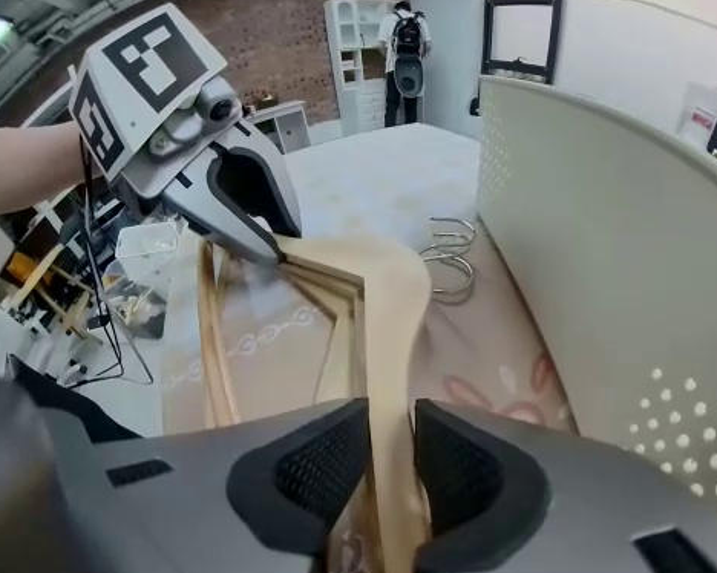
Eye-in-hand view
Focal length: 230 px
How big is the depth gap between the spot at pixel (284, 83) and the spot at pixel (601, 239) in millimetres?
2266 millimeters
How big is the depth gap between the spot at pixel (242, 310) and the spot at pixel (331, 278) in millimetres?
29 millimeters
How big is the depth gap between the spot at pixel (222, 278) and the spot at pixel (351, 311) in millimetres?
71 millimeters
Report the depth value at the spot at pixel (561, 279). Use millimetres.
103 millimeters
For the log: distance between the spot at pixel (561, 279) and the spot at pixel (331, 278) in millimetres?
148 millimeters
